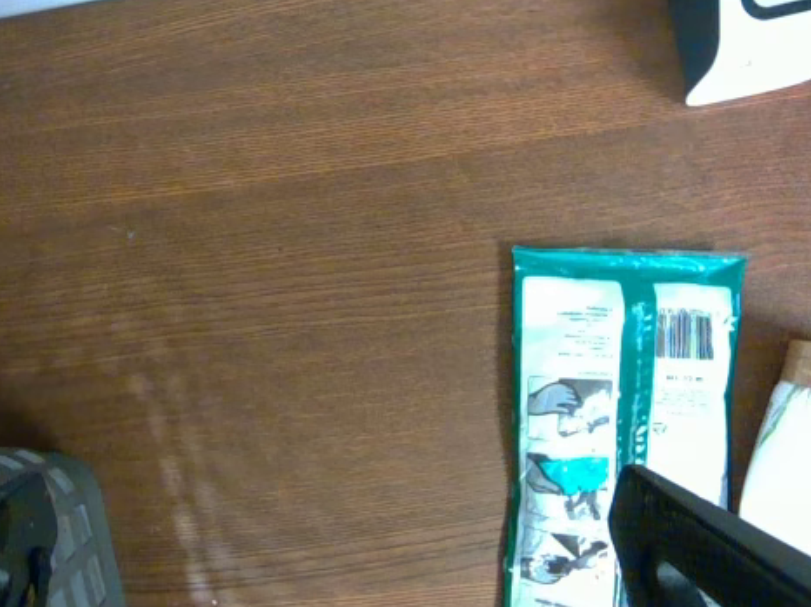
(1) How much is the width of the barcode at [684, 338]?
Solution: 3.4 centimetres
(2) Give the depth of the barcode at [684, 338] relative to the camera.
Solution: 34.3 centimetres
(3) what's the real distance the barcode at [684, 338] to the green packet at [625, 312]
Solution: 3.9 centimetres
